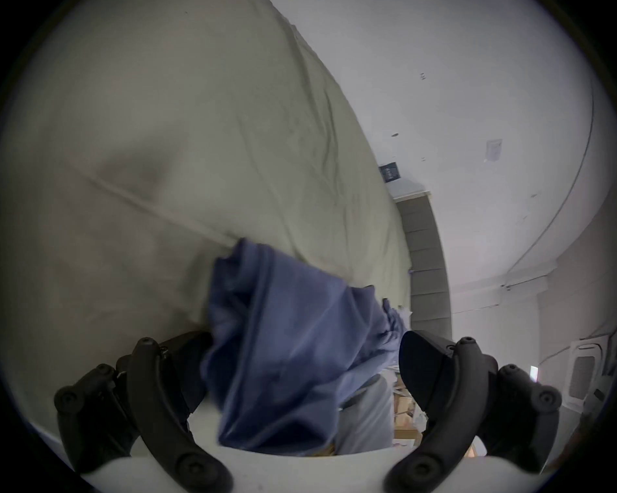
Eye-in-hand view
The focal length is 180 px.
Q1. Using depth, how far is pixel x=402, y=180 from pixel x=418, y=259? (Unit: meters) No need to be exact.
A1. 0.61 meters.

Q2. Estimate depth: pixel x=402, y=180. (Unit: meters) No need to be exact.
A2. 1.25 meters.

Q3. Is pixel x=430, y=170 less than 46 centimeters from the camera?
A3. No.

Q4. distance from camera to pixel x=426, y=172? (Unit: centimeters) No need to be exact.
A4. 114 centimeters.

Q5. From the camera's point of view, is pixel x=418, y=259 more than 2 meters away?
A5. No.

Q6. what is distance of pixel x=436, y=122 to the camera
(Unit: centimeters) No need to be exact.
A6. 81 centimeters.

